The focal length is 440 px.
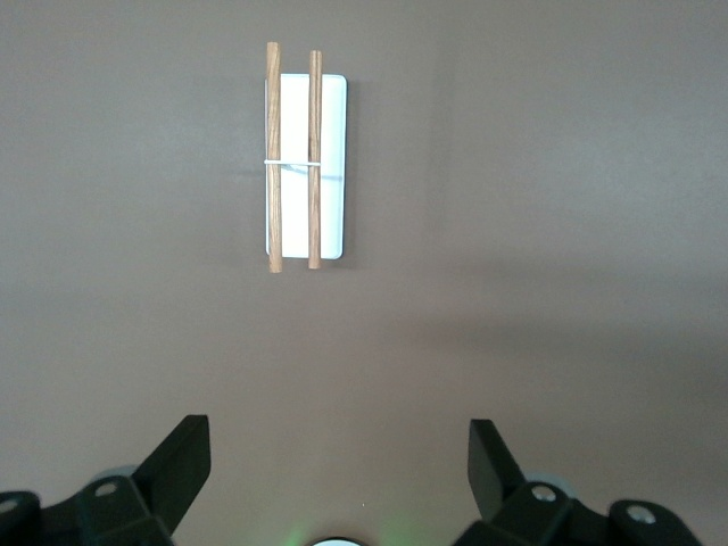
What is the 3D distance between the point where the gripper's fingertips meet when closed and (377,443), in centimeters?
53.5

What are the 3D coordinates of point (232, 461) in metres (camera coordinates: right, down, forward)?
(-0.209, 0.283, 0.678)

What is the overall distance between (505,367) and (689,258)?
29.4 cm

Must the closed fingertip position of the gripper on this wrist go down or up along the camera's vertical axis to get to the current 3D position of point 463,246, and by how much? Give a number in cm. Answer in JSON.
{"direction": "up", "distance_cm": 10.6}

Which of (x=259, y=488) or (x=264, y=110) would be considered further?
(x=259, y=488)

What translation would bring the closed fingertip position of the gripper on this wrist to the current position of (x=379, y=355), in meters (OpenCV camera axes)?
(0.027, 0.050, 0.477)

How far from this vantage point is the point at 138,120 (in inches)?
23.37

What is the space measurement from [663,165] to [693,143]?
0.147 feet

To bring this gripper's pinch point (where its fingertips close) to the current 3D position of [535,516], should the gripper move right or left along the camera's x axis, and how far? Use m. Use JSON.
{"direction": "right", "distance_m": 0.048}

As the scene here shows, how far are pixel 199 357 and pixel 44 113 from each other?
39.6 centimetres

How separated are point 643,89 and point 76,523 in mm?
702

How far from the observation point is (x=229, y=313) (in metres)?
0.637

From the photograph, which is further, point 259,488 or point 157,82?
point 259,488

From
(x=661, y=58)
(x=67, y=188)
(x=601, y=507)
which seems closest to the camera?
(x=661, y=58)

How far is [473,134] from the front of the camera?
0.586 m

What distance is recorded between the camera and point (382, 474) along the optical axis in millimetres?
674

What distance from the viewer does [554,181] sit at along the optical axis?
593 millimetres

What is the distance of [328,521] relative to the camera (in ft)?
2.267

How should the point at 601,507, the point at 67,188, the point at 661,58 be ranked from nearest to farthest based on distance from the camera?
1. the point at 661,58
2. the point at 67,188
3. the point at 601,507

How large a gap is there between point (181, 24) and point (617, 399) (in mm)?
799

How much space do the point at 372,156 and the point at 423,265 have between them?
0.165 meters

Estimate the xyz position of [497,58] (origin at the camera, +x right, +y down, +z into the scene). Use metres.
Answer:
(0.169, -0.285, 0.568)

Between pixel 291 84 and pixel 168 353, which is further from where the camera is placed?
pixel 168 353

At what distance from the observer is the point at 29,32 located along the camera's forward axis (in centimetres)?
57.8

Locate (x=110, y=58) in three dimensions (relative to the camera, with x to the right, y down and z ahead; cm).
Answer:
(-34.1, -29.2, 58.1)

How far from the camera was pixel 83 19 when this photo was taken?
57.4cm

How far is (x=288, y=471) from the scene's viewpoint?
678 millimetres
